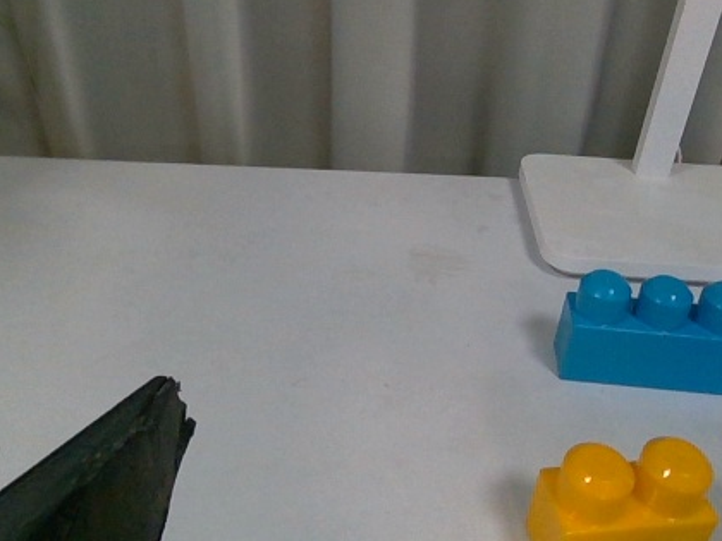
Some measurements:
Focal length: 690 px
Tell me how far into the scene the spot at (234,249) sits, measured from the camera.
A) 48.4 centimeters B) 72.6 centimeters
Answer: A
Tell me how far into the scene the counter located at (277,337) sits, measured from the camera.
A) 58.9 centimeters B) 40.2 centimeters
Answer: B
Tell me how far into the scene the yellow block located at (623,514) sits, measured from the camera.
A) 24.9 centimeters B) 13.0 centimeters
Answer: A
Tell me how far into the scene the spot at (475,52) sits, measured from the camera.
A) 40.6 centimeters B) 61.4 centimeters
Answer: B
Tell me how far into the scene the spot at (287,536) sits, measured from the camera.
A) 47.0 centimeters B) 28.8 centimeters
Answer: B
